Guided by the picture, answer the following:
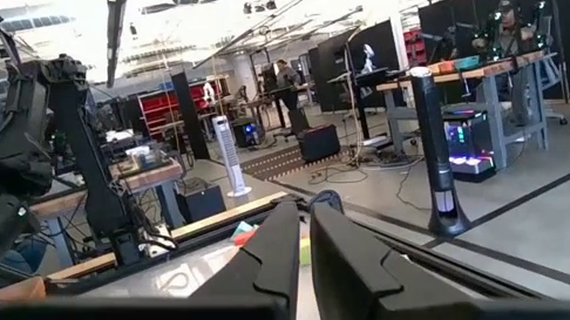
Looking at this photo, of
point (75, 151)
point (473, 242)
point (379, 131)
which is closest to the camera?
point (75, 151)

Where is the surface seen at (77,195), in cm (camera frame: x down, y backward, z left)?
(17.6, -184.2, 103.9)

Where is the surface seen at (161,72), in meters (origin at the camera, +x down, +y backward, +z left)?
(-1.229, -5.179, 1.728)

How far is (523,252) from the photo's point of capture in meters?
2.14

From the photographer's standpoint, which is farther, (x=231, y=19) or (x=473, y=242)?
(x=231, y=19)

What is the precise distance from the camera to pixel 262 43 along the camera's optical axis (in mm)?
5456

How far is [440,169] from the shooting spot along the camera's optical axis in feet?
8.91

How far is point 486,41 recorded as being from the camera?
344.1cm

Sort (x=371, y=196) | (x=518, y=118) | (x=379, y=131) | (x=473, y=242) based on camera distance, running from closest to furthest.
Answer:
(x=473, y=242)
(x=371, y=196)
(x=518, y=118)
(x=379, y=131)

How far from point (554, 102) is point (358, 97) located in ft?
8.59

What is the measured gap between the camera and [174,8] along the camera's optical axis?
5025 millimetres

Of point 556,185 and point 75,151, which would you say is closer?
point 75,151

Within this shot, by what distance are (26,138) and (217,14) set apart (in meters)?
5.18

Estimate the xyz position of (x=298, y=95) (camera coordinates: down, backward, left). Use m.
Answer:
(-0.895, -5.267, -0.179)

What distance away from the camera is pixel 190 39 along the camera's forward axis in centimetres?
517.0

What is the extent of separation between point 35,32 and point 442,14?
16.569 feet

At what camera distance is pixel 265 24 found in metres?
5.37

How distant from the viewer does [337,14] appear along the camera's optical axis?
534.2 centimetres

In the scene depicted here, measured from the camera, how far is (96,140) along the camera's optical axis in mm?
650

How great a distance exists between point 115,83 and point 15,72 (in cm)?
498.4

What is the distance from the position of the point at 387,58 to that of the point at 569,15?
2.08 m

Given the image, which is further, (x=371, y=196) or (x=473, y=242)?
(x=371, y=196)

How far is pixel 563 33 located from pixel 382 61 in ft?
6.86
